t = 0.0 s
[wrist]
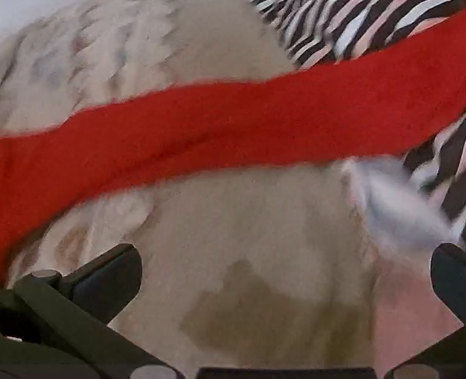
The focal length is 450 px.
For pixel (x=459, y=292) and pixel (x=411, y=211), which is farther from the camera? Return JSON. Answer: {"result": "pixel (x=411, y=211)"}
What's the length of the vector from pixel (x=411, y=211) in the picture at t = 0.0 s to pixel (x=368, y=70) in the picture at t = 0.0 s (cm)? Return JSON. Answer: {"result_cm": 14.1}
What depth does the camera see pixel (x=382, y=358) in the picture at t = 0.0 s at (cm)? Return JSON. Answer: {"result_cm": 17.2}
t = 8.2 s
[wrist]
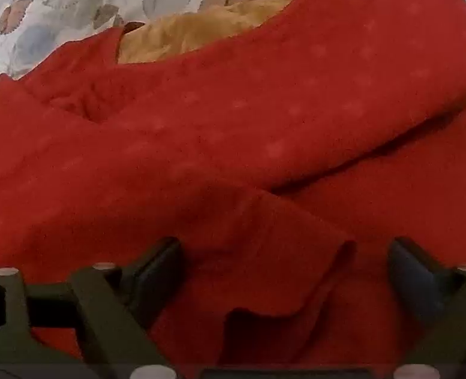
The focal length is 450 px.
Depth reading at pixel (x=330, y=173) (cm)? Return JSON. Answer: {"result_cm": 18.7}
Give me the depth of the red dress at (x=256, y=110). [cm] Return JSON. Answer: {"result_cm": 21.8}
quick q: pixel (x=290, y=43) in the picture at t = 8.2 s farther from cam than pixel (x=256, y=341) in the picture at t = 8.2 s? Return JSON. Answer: {"result": true}
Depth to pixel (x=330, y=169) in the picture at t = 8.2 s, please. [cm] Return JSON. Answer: {"result_cm": 18.6}
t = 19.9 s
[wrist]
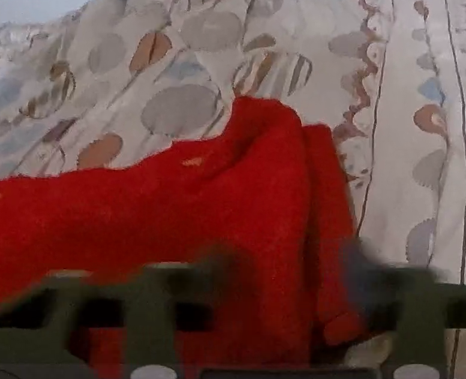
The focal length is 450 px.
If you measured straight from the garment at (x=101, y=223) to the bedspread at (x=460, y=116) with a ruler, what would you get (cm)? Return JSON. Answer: {"result_cm": 22.2}
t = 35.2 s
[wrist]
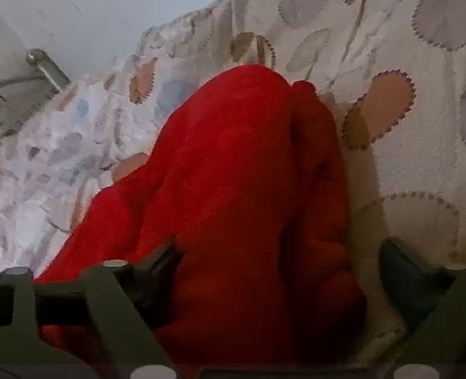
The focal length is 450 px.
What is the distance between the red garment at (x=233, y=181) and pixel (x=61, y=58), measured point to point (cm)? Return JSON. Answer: {"result_cm": 185.6}
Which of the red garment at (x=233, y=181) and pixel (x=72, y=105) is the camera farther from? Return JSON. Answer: {"result": "pixel (x=72, y=105)"}
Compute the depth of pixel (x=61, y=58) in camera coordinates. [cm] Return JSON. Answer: {"result_cm": 174.9}
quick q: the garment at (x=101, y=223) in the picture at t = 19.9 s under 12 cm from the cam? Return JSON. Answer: {"result": false}
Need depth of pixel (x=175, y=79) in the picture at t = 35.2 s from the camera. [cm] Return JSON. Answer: {"result_cm": 46.0}
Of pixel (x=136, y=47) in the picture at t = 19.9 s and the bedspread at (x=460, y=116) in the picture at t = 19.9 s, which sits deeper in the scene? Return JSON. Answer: {"result": "pixel (x=136, y=47) in the picture at t = 19.9 s"}
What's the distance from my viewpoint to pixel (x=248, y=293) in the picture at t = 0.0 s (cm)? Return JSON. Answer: {"result_cm": 22.1}
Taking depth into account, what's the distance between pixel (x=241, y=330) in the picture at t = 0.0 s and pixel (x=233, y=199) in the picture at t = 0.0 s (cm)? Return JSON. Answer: {"result_cm": 9.3}
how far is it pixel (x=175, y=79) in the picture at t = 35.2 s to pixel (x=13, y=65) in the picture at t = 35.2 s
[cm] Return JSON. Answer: {"result_cm": 155.7}
